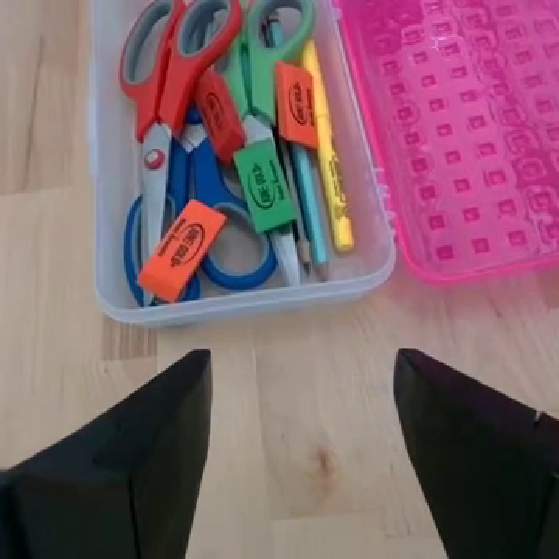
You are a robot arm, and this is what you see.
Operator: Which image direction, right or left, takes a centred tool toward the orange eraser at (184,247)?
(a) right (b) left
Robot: (b)
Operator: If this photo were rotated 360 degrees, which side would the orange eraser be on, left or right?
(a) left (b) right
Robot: (a)
